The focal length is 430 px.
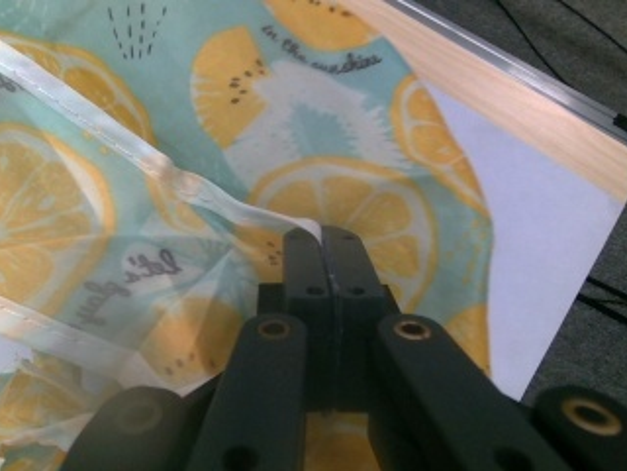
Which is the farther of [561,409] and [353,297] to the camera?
[353,297]

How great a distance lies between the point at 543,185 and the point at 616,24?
3.999 feet

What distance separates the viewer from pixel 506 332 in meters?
0.342

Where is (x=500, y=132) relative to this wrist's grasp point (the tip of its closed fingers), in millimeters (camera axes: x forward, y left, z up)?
(277, -165, 98)

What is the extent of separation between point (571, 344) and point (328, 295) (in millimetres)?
1125

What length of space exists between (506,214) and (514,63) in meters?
1.009

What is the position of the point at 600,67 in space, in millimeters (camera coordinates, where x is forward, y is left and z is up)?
(1218, -782, 459)

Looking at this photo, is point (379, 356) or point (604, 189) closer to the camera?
point (379, 356)

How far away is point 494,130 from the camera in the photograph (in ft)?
1.279

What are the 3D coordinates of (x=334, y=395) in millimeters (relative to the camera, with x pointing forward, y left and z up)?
(83, -4, -31)

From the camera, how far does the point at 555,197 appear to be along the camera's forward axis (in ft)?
1.236

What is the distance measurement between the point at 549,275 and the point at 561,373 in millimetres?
791

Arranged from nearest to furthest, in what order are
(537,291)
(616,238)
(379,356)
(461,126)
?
(379,356) → (537,291) → (461,126) → (616,238)

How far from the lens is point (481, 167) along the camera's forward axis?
0.379 meters

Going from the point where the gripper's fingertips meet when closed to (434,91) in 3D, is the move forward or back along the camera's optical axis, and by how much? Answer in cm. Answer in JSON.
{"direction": "forward", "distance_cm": 28.6}

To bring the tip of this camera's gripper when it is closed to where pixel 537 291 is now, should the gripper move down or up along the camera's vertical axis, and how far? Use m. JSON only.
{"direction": "down", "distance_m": 0.038}

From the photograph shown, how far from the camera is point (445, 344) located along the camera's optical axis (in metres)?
0.070

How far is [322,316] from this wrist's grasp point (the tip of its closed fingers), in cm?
3.1

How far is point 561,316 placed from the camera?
0.349 m

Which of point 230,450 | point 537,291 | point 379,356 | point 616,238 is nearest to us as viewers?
point 230,450

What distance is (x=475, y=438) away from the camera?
0.051m

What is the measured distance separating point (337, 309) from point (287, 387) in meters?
0.028

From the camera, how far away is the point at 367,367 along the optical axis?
0.082 metres

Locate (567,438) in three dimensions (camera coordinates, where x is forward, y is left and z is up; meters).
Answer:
(0.054, -0.031, -0.025)

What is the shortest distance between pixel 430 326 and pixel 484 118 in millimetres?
368

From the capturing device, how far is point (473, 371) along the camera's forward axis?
0.063m
